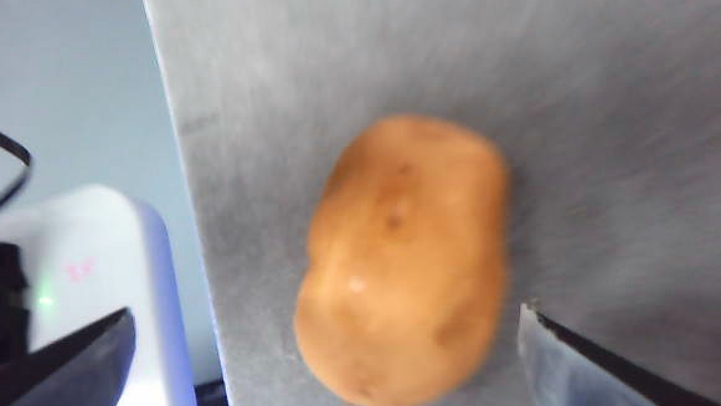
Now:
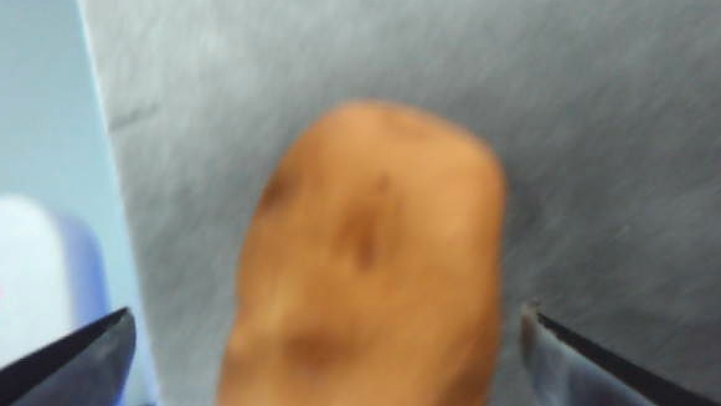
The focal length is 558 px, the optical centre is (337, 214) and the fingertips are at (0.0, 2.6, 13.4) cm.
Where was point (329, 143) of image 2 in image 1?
[371, 145]
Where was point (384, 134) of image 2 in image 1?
[411, 137]
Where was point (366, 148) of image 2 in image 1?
[397, 147]
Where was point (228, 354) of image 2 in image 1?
[300, 294]
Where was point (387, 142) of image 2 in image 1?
[413, 142]
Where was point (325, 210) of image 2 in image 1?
[365, 190]
